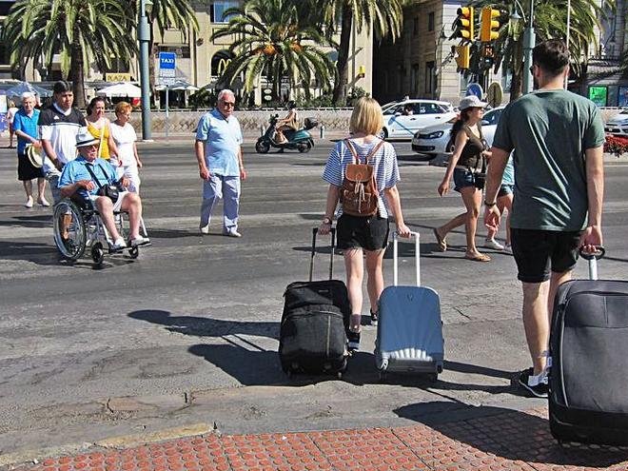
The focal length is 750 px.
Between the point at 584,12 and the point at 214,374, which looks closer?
the point at 214,374

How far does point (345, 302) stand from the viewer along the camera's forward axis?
16.3ft

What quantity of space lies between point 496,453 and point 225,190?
250 inches

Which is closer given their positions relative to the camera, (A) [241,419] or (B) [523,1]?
(A) [241,419]

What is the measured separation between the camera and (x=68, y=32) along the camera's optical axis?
3480 centimetres

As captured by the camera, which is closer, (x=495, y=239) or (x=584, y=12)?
(x=495, y=239)

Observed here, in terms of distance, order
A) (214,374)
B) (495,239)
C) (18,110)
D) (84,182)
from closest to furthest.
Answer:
1. (214,374)
2. (84,182)
3. (495,239)
4. (18,110)

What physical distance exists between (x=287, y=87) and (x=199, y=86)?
25.9 ft

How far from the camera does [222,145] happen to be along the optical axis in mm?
9365

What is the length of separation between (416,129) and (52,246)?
24.1 metres

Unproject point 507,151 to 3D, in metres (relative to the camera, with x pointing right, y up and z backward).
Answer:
(1.13, 0.49, -4.37)

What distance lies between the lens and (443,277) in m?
7.61

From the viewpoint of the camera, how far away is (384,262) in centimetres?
837

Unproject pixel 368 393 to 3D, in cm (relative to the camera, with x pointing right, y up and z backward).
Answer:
(33, -96, -459)

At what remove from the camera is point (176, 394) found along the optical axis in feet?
15.1

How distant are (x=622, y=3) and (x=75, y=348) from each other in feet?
189

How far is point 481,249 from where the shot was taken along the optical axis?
29.5 ft

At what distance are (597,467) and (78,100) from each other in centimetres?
3752

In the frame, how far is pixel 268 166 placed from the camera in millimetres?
20009

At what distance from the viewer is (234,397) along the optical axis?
14.9ft

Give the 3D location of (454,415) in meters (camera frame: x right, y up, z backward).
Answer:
(0.79, -1.02, -4.25)

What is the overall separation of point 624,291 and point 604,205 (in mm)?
9699

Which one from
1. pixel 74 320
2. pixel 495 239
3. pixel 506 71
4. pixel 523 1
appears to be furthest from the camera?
pixel 506 71
